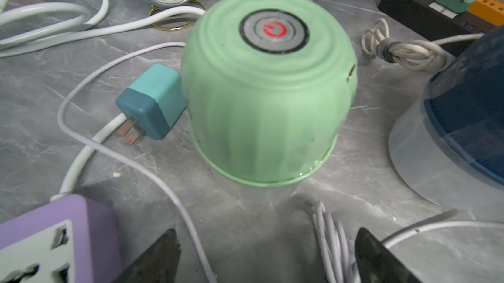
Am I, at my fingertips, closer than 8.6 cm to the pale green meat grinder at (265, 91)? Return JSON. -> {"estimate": true}
